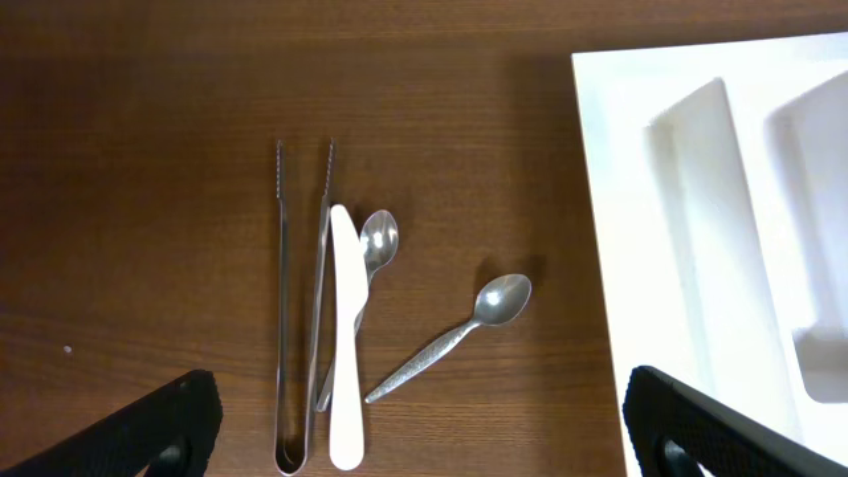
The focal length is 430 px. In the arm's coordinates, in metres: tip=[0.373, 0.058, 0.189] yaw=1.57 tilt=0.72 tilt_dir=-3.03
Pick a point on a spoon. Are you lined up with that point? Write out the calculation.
Spoon: at (505, 296)
Spot straight below the gripper: (449, 366)
Error right in the picture: about 0.037 m
Error up in the picture: about 0.045 m
Picture right, in the arm's axes = (cos(yaw), sin(yaw)) = (cos(1.57), sin(1.57)) = (0.001, 1.000)
Picture up, in the arm's axes = (-sin(yaw), cos(yaw)) = (-1.000, 0.001)
Move = error right * picture right + error up * picture up = 0.037 * (0.001, 1.000) + 0.045 * (-1.000, 0.001) = (-0.045, 0.037) m
New position = tip + move = (0.373, 0.058) + (-0.045, 0.037) = (0.328, 0.095) m
Length of the move = sqrt((-0.045)^2 + 0.037^2) = 0.058 m
Lined up (within 0.02 m)? 0.058 >= 0.02, so no
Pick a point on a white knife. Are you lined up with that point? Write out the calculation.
White knife: at (351, 276)
Spot straight below the gripper: (449, 366)
Error right in the picture: about -0.068 m
Error up in the picture: about 0.060 m
Picture right, in the arm's axes = (cos(yaw), sin(yaw)) = (cos(1.57), sin(1.57)) = (0.001, 1.000)
Picture up, in the arm's axes = (-sin(yaw), cos(yaw)) = (-1.000, 0.001)
Move = error right * picture right + error up * picture up = -0.068 * (0.001, 1.000) + 0.060 * (-1.000, 0.001) = (-0.060, -0.068) m
New position = tip + move = (0.373, 0.058) + (-0.060, -0.068) = (0.313, -0.010) m
Length of the move = sqrt((-0.060)^2 + (-0.068)^2) = 0.091 m
Lined up (within 0.02 m)? 0.091 >= 0.02, so no
